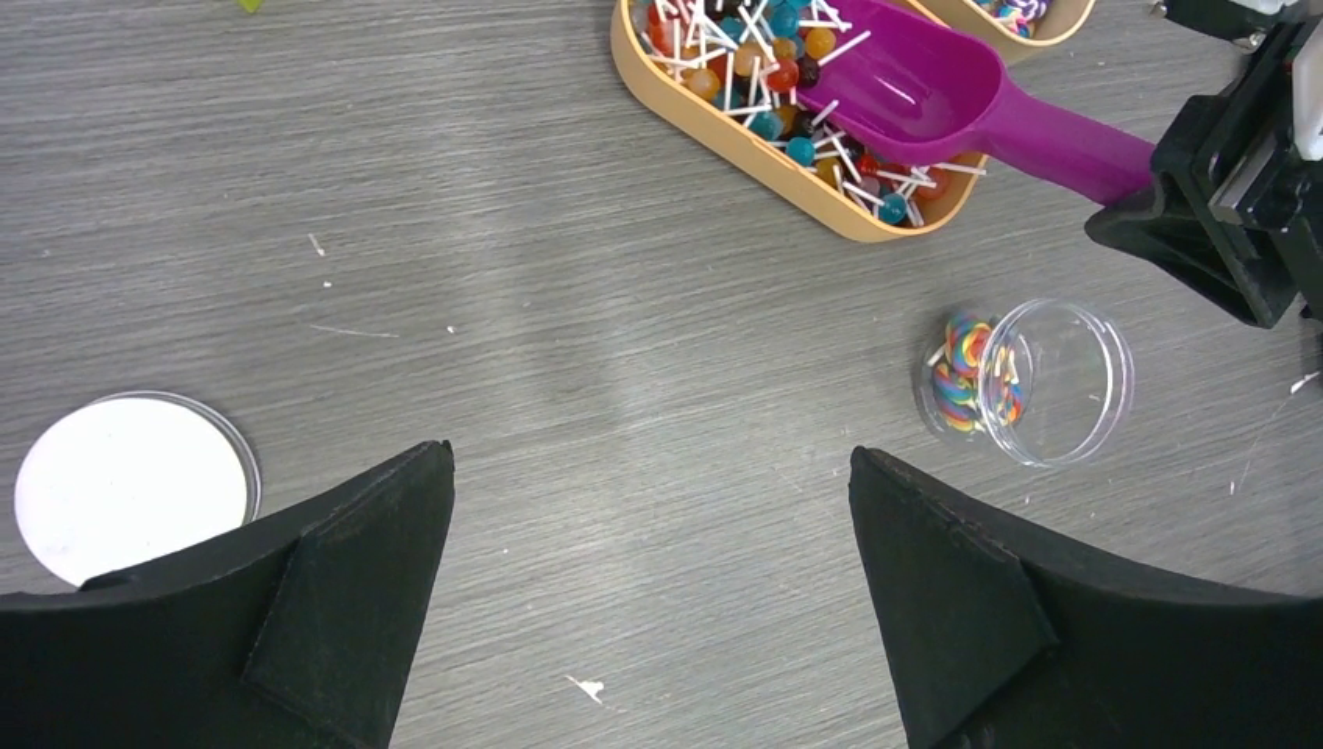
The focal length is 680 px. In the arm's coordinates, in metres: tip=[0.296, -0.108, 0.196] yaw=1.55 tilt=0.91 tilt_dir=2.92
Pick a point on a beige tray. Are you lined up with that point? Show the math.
Beige tray: at (654, 89)
Where the gripper would land if lowered vertically: (561, 419)
Error right in the picture ~ 0.039 m
Error up in the picture ~ 0.153 m
Picture right, in the arm's axes = (cos(yaw), sin(yaw)) = (cos(1.55), sin(1.55)) = (0.021, 1.000)
Picture up, in the arm's axes = (-sin(yaw), cos(yaw)) = (-1.000, 0.021)
Move = error right * picture right + error up * picture up = 0.039 * (0.021, 1.000) + 0.153 * (-1.000, 0.021) = (-0.152, 0.042) m
Target = tip + move = (0.296, -0.108) + (-0.152, 0.042) = (0.144, -0.066) m
Distance to move = sqrt((-0.152)**2 + 0.042**2) = 0.158 m
Lined up (within 0.02 m)? 0.158 >= 0.02, so no
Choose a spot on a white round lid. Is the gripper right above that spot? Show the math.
White round lid: at (130, 487)
Where the gripper would land if lowered vertically: (561, 419)
Error right in the picture ~ -0.179 m
Error up in the picture ~ -0.025 m
Picture right, in the arm's axes = (cos(yaw), sin(yaw)) = (cos(1.55), sin(1.55)) = (0.021, 1.000)
Picture up, in the arm's axes = (-sin(yaw), cos(yaw)) = (-1.000, 0.021)
Move = error right * picture right + error up * picture up = -0.179 * (0.021, 1.000) + (-0.025) * (-1.000, 0.021) = (0.021, -0.180) m
Target = tip + move = (0.296, -0.108) + (0.021, -0.180) = (0.317, -0.288) m
Distance to move = sqrt(0.021**2 + (-0.180)**2) = 0.181 m
Lined up (within 0.02 m)? 0.181 >= 0.02, so no
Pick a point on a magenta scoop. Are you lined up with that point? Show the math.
Magenta scoop: at (930, 97)
Where the gripper would land if lowered vertically: (561, 419)
Error right in the picture ~ 0.159 m
Error up in the picture ~ 0.146 m
Picture right, in the arm's axes = (cos(yaw), sin(yaw)) = (cos(1.55), sin(1.55)) = (0.021, 1.000)
Picture up, in the arm's axes = (-sin(yaw), cos(yaw)) = (-1.000, 0.021)
Move = error right * picture right + error up * picture up = 0.159 * (0.021, 1.000) + 0.146 * (-1.000, 0.021) = (-0.143, 0.162) m
Target = tip + move = (0.296, -0.108) + (-0.143, 0.162) = (0.153, 0.054) m
Distance to move = sqrt((-0.143)**2 + 0.162**2) = 0.216 m
Lined up (within 0.02 m)? 0.216 >= 0.02, so no
